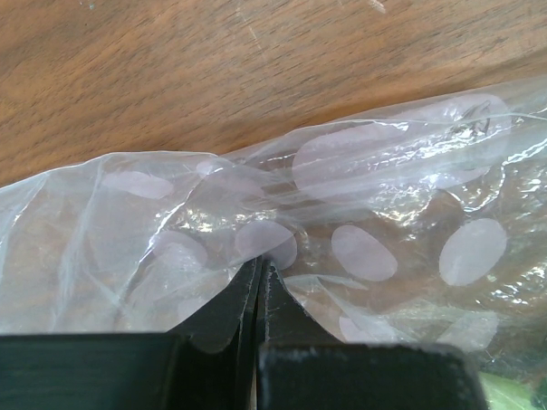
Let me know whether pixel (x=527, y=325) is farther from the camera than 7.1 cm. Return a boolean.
true
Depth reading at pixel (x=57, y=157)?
15.1 cm
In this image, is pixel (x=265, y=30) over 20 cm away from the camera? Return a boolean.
false
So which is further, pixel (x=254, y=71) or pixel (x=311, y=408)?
pixel (x=254, y=71)
